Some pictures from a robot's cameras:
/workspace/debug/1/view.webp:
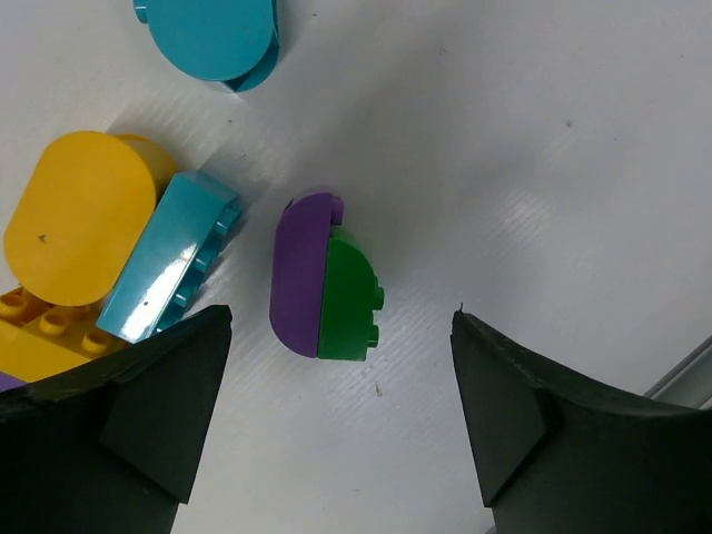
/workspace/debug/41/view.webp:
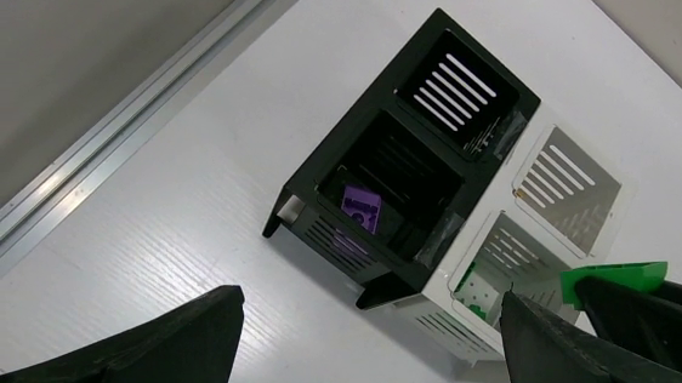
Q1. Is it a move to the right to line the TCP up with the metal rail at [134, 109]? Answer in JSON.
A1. {"estimate": false}

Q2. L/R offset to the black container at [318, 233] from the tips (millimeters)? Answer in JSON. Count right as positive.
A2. {"right_mm": -46}

